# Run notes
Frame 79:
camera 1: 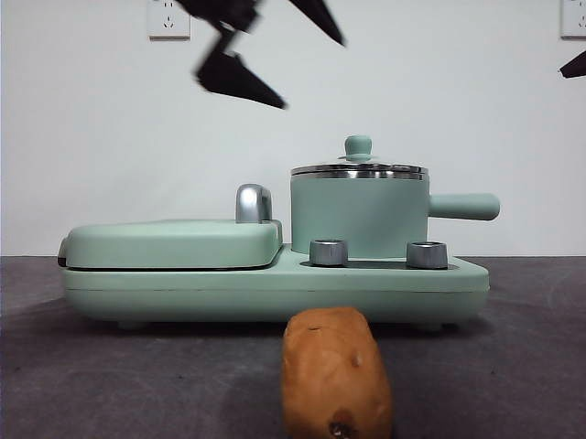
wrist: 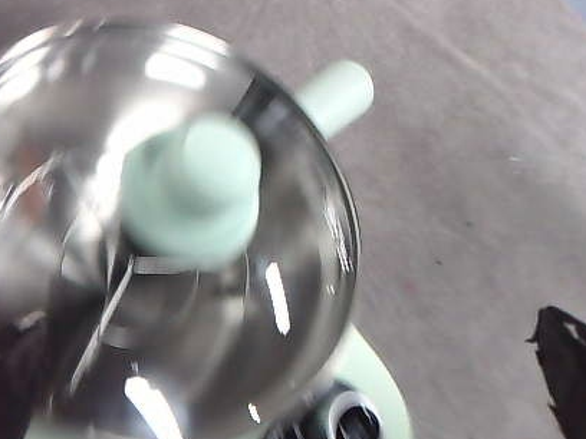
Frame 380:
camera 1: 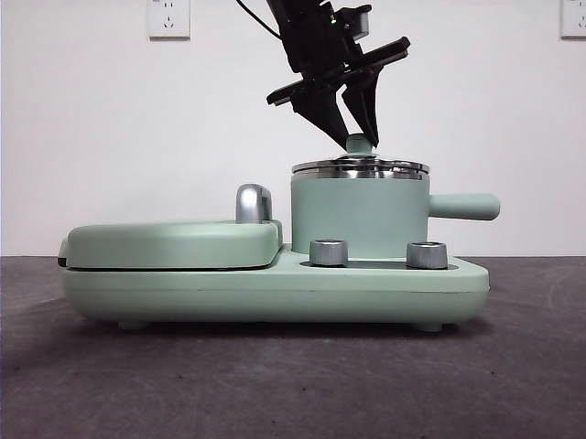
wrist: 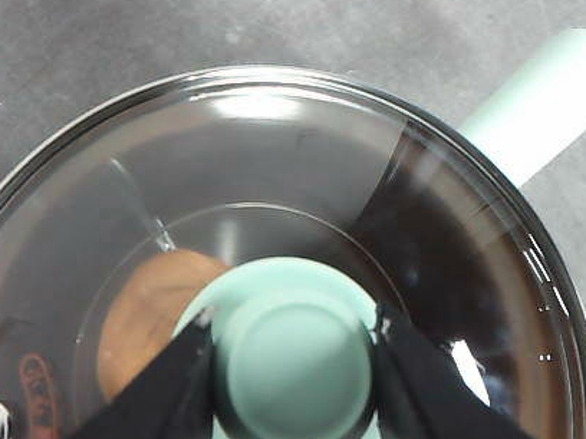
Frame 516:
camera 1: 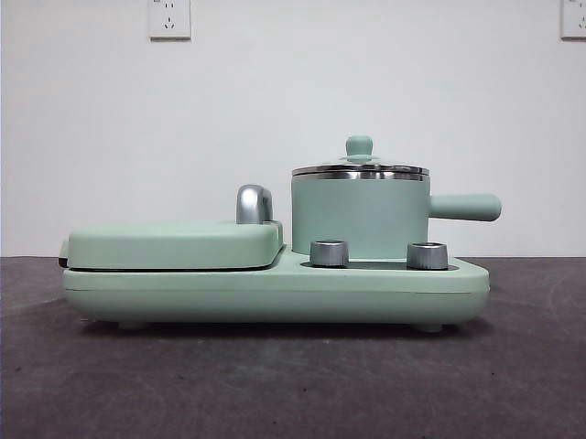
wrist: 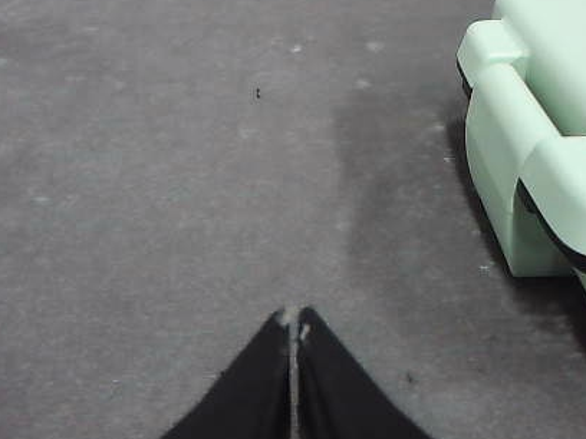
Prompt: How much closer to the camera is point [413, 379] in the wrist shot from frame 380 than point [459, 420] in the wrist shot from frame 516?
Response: 14.6 centimeters.

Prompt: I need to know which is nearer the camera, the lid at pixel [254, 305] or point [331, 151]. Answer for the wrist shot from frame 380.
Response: The lid at pixel [254, 305].

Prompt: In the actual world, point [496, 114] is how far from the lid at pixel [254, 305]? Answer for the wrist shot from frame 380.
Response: About 13.4 centimeters.

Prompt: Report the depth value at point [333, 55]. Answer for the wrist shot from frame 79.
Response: About 52.0 centimeters.

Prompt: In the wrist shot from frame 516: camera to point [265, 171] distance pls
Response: About 37.1 centimeters.

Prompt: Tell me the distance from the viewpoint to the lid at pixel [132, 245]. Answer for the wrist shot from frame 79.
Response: About 21.1 centimeters.

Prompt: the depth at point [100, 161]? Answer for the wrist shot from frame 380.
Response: About 16.5 centimeters.

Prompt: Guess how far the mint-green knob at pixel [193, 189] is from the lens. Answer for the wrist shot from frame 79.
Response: About 19.9 centimeters.

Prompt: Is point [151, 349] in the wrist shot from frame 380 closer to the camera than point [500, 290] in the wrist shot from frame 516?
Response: Yes.

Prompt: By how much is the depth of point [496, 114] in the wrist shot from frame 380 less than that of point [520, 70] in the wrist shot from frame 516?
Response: 9.5 centimeters.

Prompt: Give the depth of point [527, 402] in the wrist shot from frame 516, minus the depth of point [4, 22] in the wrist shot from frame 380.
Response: -6.9 centimeters.

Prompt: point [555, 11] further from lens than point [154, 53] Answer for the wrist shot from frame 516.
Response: No.

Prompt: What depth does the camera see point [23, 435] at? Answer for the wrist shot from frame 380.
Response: About 15.6 centimeters.

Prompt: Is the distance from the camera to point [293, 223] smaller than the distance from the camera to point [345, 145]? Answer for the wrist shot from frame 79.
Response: Yes.

